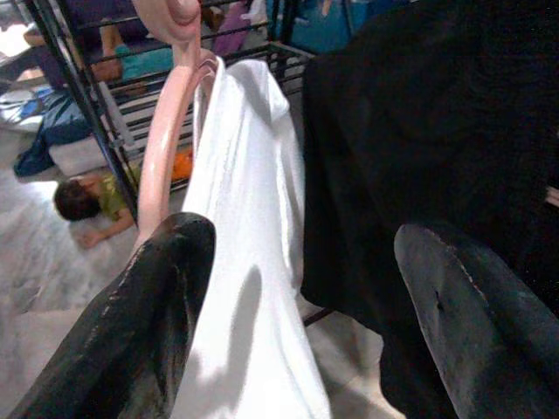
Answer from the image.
camera-to-surface at (485, 319) distance (centimetres) = 6.2
camera range to the surface at (493, 319) (centimetres) = 6.1
camera-to-surface at (447, 335) distance (centimetres) = 7.7
the surface at (87, 190) rearward offset from the surface at (443, 354) (centimetres) = 96.4
the surface at (74, 223) observed depth (centimetres) = 105.6
depth at the surface at (178, 312) (centimetres) = 7.1
